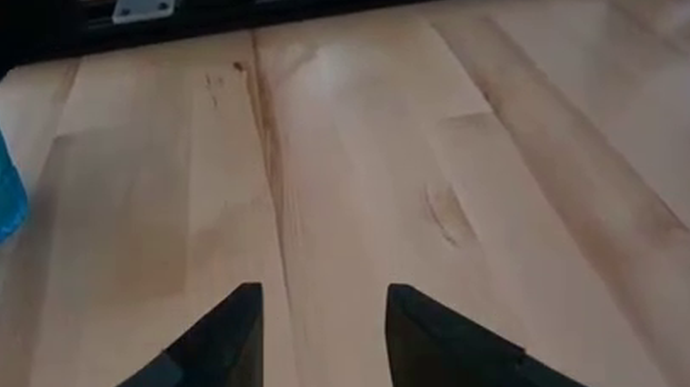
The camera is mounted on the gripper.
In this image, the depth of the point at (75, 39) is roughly 42.0 centimeters.
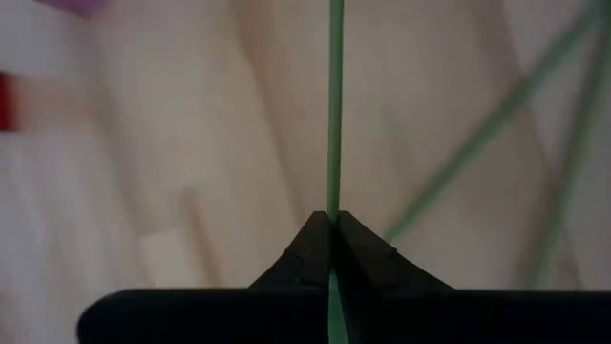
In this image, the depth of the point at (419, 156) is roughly 17.4 centimeters.
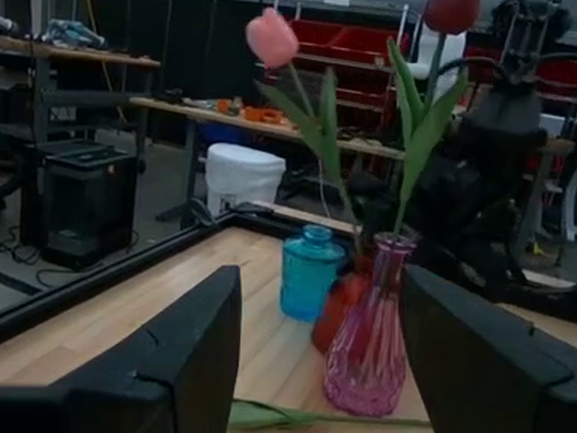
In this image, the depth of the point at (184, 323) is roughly 7.6 centimeters.
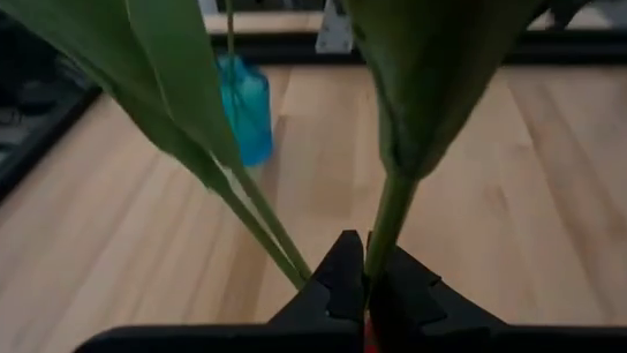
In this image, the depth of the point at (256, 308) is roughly 27.3 centimeters.
